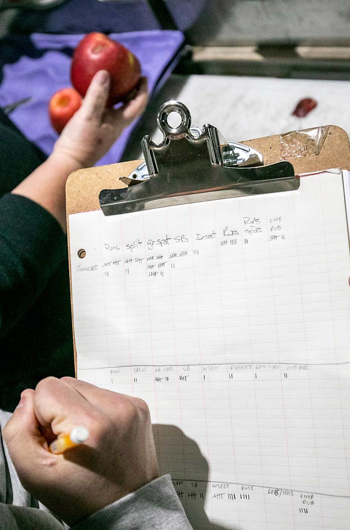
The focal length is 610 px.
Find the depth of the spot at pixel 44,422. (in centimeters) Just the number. 44.2
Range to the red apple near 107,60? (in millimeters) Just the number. 674
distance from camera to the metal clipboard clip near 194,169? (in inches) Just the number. 18.2
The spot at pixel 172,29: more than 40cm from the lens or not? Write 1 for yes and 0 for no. 1
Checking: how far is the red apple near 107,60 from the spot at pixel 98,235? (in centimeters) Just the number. 27.1
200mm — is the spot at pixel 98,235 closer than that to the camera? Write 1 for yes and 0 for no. 0
